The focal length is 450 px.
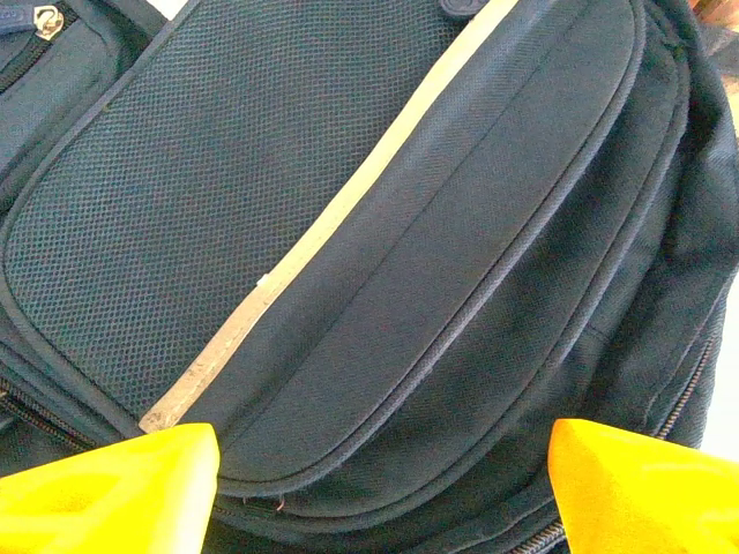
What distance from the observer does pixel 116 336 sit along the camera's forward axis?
0.146 metres

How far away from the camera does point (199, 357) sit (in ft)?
0.467

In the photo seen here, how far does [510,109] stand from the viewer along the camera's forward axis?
154mm

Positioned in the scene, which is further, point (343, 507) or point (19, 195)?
point (19, 195)

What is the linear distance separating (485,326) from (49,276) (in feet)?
0.497

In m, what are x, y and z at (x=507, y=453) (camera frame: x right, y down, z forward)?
(0.046, 0.061, 0.156)

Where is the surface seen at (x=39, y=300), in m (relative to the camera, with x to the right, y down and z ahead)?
(-0.112, 0.008, 0.150)

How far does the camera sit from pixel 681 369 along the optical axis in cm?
14.7

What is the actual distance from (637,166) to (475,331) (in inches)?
3.19

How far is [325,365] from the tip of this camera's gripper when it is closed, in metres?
0.048

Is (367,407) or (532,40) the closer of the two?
(367,407)

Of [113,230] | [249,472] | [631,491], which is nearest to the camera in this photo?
[631,491]

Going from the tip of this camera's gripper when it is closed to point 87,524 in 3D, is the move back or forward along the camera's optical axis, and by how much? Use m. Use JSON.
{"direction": "back", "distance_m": 0.036}

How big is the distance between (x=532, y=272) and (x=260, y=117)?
113mm

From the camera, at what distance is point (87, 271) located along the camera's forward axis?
0.152m

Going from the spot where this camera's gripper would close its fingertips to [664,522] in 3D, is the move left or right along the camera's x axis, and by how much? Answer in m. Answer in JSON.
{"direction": "right", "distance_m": 0.036}

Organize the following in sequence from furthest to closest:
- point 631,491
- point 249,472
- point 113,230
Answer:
point 113,230, point 249,472, point 631,491

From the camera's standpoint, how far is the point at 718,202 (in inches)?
6.13

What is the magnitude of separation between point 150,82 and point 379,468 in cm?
16.5

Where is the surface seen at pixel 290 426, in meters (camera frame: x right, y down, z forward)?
(-0.025, 0.044, 0.133)

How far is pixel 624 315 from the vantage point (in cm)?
16.7

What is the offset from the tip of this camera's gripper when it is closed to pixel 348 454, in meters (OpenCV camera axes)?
(-0.009, 0.016, 0.038)

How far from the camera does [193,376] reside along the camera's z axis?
14.0 cm

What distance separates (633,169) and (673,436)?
0.091 meters

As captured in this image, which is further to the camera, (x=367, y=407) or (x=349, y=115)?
(x=349, y=115)

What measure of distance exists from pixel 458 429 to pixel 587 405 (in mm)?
49

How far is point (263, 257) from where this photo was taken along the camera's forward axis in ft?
0.494
